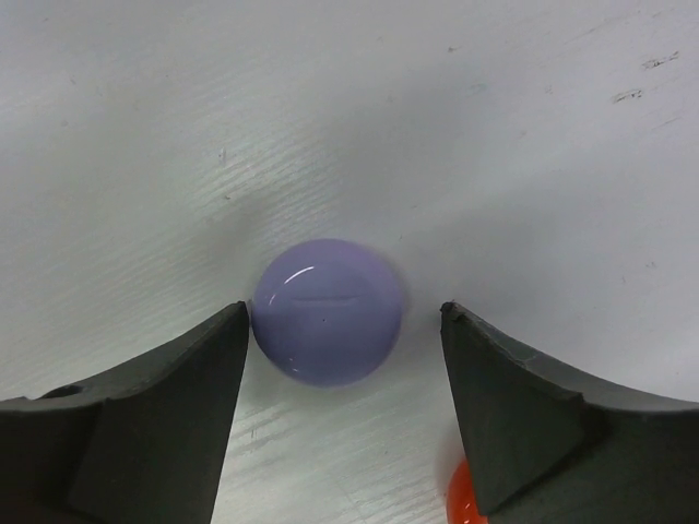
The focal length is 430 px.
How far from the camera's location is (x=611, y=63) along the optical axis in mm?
144

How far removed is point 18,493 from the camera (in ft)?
0.167

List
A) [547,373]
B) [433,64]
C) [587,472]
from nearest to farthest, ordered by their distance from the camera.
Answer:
[587,472]
[547,373]
[433,64]

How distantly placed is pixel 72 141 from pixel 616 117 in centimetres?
18.9

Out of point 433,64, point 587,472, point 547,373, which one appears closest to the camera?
point 587,472

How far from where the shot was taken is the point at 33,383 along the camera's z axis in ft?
0.504

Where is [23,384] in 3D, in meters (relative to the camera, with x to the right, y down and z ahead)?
(-0.119, 0.044, 0.154)

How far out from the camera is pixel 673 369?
15.1 centimetres

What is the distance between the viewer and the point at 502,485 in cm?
9.4

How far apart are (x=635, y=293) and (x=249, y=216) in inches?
5.45

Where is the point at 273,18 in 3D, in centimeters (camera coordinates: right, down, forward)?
(-2.6, -8.4, 14.5)

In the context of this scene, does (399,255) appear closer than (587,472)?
No

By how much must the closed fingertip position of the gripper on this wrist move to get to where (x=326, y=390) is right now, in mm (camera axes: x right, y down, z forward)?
(-7, 29, 3)

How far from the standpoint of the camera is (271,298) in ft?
0.458

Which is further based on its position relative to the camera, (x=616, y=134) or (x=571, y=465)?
(x=616, y=134)

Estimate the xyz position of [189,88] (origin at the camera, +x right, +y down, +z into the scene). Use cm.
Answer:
(-5.5, -6.0, 14.6)

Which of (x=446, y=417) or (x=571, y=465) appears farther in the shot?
(x=446, y=417)

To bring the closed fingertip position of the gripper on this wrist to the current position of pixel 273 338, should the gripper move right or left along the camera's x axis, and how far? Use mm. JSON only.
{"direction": "left", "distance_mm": 23}

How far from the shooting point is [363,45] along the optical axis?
14.5cm

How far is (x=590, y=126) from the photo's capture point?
0.478 ft

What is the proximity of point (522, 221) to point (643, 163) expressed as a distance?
0.152 feet

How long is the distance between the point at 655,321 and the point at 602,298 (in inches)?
0.83

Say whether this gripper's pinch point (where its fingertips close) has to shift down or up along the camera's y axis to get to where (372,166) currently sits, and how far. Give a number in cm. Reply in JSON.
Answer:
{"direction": "up", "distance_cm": 5.0}

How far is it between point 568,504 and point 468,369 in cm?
4.9

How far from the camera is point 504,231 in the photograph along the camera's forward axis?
0.148 metres

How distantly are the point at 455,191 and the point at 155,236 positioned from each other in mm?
106

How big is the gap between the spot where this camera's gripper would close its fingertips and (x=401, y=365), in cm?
2.8
